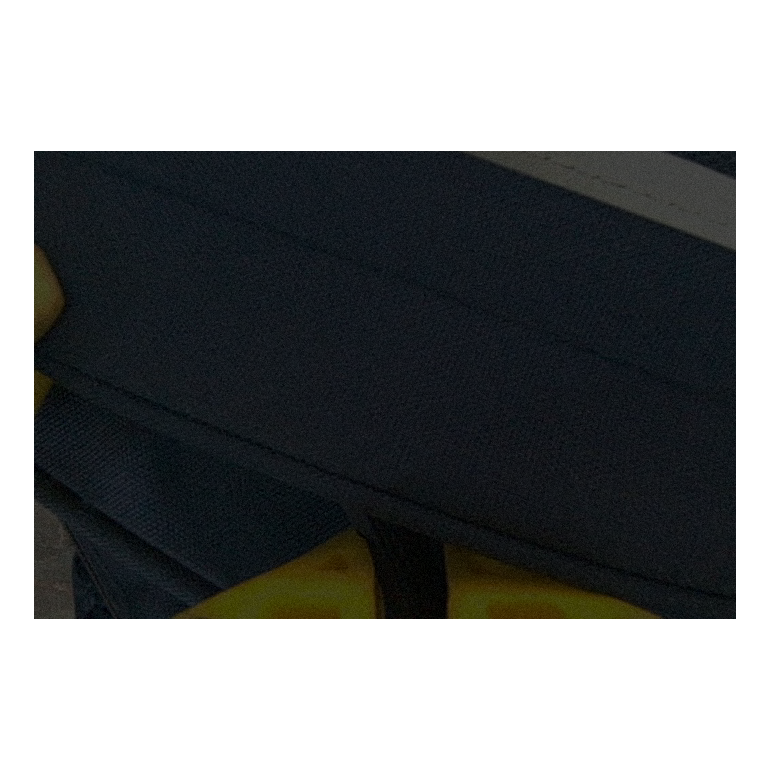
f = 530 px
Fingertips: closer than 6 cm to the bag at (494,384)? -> Yes
